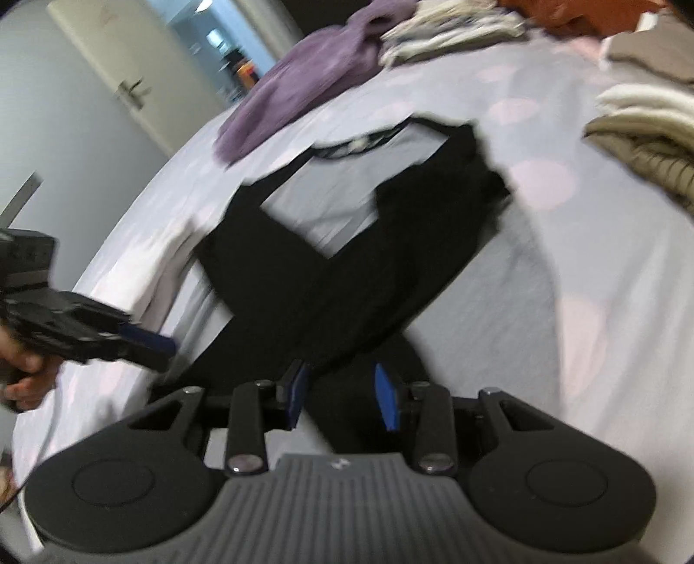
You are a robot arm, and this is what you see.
**Question:** From where this photo was taken, how far away is the door at pixel (129, 78), in cm?
**Answer:** 139.8

**Question:** From where this photo was taken, how far away is the point at (317, 190), in cm?
**Answer:** 37.2

**Question:** From where this photo was taken, how far away is the purple garment at pixel (299, 87), in cm?
**Answer:** 57.6

**Question:** From where this photo was taken, how far away is the point at (391, 255), in cm?
**Answer:** 24.6

**Question:** From where this photo was taken, how far away is the point at (119, 61), in cm?
**Answer:** 129.1

**Question:** From where this photo was taken, how far away is the point at (442, 459), in cm?
**Answer:** 5.8

**Question:** Work out how far the point at (367, 123) is from the camera's viewpoint. Use cm.
**Answer:** 43.2

